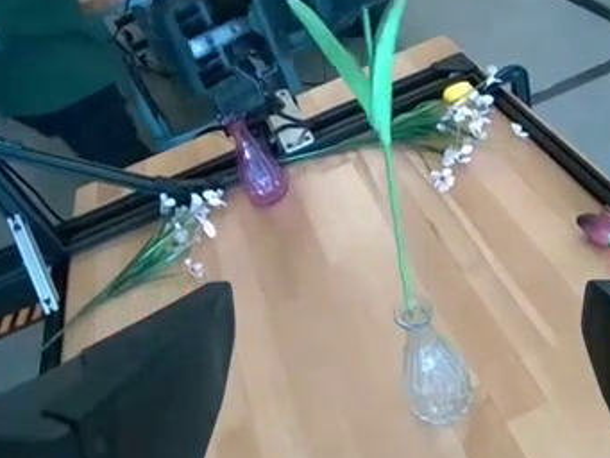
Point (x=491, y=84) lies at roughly 34in from the camera.
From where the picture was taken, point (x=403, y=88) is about 38in away.
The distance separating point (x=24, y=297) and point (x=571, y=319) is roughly 33in.
